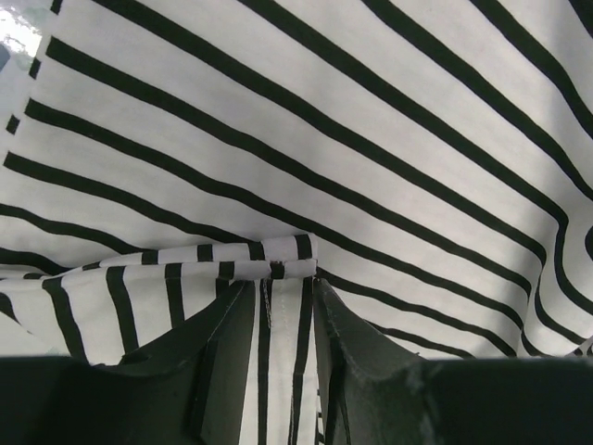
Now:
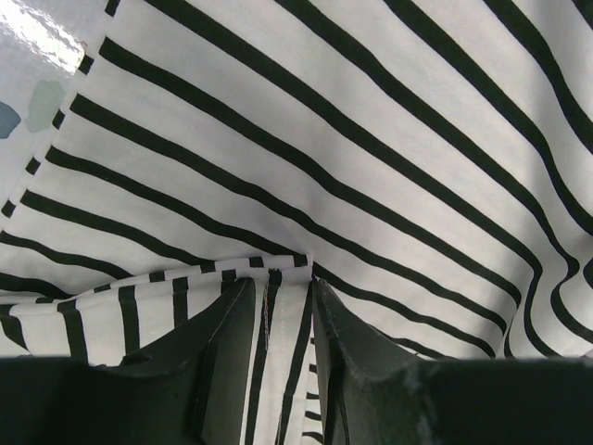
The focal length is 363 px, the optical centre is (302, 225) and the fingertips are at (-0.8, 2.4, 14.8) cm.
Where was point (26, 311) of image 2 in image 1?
[13, 287]
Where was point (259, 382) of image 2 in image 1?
[266, 365]
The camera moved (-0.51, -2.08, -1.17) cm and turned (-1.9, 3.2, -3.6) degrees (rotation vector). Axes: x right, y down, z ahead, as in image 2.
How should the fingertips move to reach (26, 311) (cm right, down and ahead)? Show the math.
Same point in image 1: (13, 287)
Lens distortion: small
Corrected for the turn = (13, 287) rotated by (1.9, -3.2, 3.6) degrees = (-23, 258)
Disparity in y = 258 - 311 = -53 px
Pixels from centre = 258 - 225 = 33 px
Depth = (focal length * move down - pixels from centre * move ahead) / disparity = (363 * (-2.08) - 33 * (-1.17)) / (-53) = (-755.04 - (-38.61)) / (-53) = -716.43 / (-53) = 13.5 cm
Right of the camera: about -10.4 cm
Down from the camera: about 3.3 cm
Offset = (right, down, depth) - fingertips = (-10.4, 3.3, 13.5) - (-0.8, 2.4, 14.8) = (-9.6, 0.9, -1.3) cm
If I closed now, would that point be between the fingertips? no
